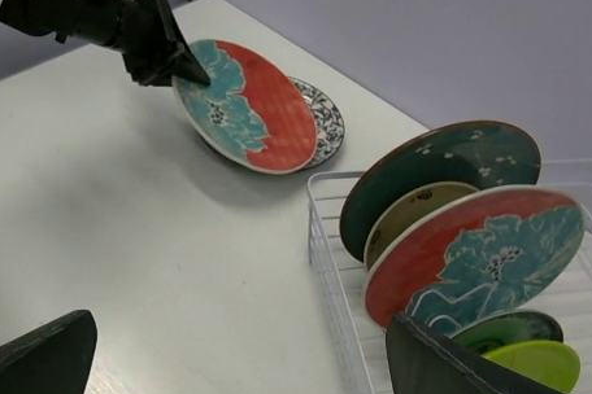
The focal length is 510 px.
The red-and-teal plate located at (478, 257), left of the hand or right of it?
Right
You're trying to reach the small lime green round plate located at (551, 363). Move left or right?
Right
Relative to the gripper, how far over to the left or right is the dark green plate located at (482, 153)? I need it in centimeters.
Right 22.5 centimeters
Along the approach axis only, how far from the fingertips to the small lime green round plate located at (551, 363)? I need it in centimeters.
13.2 centimeters
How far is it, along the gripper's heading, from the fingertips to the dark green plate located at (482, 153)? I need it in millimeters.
322 millimeters
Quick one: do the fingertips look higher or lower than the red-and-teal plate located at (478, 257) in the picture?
Lower
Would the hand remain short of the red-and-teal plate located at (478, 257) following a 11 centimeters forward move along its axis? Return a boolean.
True
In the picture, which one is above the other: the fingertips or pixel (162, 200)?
Pixel (162, 200)
